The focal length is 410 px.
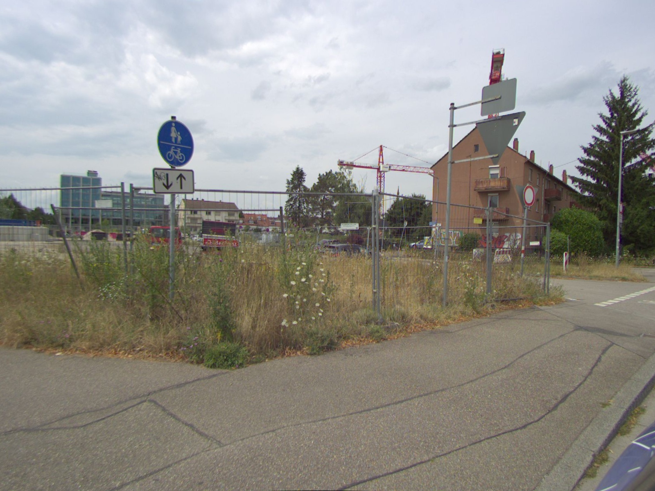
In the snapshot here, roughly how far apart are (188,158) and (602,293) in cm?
1345

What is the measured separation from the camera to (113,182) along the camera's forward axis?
5.56 m

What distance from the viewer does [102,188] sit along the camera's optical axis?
5.59 m

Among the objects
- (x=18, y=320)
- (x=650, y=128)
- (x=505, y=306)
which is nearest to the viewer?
(x=18, y=320)

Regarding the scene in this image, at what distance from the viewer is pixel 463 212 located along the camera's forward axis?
43293 millimetres

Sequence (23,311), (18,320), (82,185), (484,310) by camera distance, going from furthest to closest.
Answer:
(484,310), (82,185), (23,311), (18,320)

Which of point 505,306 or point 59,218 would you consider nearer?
point 59,218

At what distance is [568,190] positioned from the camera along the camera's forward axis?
2201 inches

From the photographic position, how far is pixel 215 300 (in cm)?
515

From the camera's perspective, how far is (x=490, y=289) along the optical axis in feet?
26.7

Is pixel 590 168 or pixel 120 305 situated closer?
pixel 120 305

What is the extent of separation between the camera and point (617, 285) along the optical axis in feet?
54.0

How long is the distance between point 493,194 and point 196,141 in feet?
149

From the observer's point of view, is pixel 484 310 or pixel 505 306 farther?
pixel 505 306

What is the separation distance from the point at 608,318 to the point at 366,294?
5.18 meters

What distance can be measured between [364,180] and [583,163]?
3211 centimetres

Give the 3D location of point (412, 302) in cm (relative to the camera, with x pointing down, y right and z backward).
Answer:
(89, 139, -667)

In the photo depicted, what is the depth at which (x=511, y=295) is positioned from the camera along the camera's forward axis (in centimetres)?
884

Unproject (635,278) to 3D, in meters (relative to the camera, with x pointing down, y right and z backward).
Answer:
(1.47, 14.33, -19.28)

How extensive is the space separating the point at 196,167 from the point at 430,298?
444 centimetres

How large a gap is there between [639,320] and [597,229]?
1472 inches

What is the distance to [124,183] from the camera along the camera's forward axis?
5.52 m

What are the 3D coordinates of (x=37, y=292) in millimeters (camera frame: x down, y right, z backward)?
(657, -4233, -5840)
